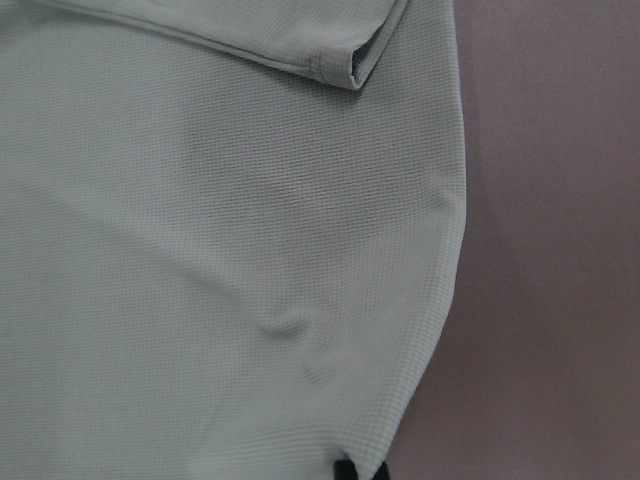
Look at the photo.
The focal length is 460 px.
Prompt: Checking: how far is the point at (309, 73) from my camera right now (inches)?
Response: Approx. 9.5 inches.

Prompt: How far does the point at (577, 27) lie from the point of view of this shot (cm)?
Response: Approx. 22.4 centimeters.

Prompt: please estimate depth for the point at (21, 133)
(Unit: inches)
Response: Approx. 10.7 inches.

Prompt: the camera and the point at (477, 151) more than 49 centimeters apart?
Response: No.

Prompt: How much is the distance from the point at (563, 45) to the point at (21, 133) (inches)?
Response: Approx. 11.9 inches.

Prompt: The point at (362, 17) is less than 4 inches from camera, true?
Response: No.

